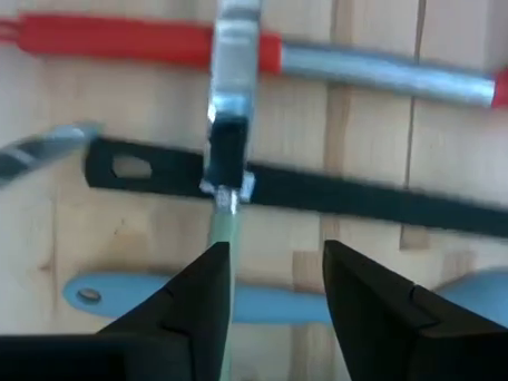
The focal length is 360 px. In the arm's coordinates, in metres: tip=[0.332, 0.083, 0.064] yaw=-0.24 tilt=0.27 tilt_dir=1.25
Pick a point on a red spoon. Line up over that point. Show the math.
Red spoon: at (167, 42)
Where the gripper would land: (266, 221)
Gap right in the image ≈ -0.044 m
Gap up in the image ≈ 0.080 m
Image right, in the arm's axes = (cos(yaw), sin(yaw)) = (cos(-0.24), sin(-0.24)) = (0.971, -0.238)
Image up, in the arm's axes = (-sin(yaw), cos(yaw)) = (0.238, 0.971)
Move = gap right × image right + gap up × image up = -0.044 × (0.971, -0.238) + 0.080 × (0.238, 0.971) = (-0.024, 0.088) m
Goal = tip + move = (0.332, 0.083) + (-0.024, 0.088) = (0.308, 0.171) m
Distance to move = √((-0.024)² + 0.088²) = 0.091 m
Already lined up (within 0.02 m)? 0.091 ≥ 0.02, so no
